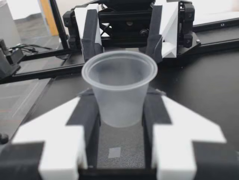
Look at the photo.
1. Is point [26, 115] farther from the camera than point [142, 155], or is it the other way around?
Point [26, 115]
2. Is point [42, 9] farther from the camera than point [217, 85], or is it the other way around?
Point [42, 9]
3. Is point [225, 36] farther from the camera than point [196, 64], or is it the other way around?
Point [225, 36]
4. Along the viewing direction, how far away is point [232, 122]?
37.5 cm
